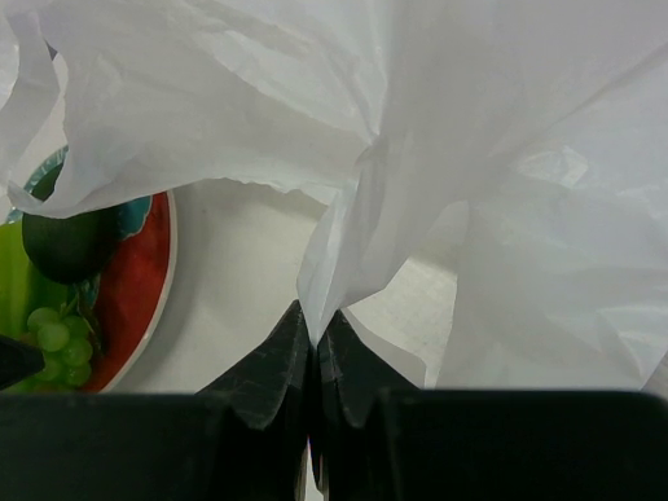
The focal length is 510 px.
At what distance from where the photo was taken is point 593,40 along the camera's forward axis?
0.819 feet

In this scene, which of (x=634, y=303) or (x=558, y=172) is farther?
(x=558, y=172)

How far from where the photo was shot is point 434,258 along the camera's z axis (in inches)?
10.44

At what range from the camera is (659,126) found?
0.235m

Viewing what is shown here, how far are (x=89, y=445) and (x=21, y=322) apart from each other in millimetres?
372

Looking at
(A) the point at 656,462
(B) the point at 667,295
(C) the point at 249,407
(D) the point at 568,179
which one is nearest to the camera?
(A) the point at 656,462

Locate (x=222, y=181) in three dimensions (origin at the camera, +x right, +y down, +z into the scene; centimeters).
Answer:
(-7.7, -4.7, 34.8)

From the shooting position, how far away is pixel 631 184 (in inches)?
9.26

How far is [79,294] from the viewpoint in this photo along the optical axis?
0.346m

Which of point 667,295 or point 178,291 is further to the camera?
point 178,291

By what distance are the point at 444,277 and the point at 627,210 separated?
87 millimetres

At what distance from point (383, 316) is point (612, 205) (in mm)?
120

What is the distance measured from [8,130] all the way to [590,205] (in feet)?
0.897

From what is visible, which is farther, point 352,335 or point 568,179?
point 568,179

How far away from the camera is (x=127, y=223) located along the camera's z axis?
1.188 ft

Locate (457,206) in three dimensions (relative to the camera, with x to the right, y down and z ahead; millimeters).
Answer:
(64, -23, 268)

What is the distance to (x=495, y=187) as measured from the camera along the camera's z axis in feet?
0.866

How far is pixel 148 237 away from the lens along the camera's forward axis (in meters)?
0.351

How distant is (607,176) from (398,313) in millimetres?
119

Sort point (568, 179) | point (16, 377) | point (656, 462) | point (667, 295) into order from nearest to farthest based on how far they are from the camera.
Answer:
point (656, 462) → point (667, 295) → point (568, 179) → point (16, 377)

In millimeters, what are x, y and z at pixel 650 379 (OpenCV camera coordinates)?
(128, 52, 210)

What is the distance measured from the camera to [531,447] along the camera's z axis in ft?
0.103

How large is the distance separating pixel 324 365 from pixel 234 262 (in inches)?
9.27
